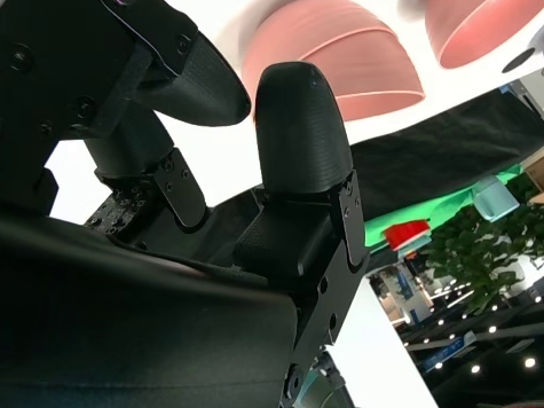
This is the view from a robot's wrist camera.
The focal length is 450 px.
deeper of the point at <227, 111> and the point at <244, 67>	The point at <244, 67>
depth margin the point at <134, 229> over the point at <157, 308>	5.4 centimetres
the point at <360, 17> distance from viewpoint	28.9 centimetres
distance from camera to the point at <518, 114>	95.1 centimetres
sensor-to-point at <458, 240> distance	382.3 centimetres
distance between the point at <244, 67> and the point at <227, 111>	23.0 centimetres
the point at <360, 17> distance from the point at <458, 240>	388.9 centimetres
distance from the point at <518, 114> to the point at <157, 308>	106.9 centimetres
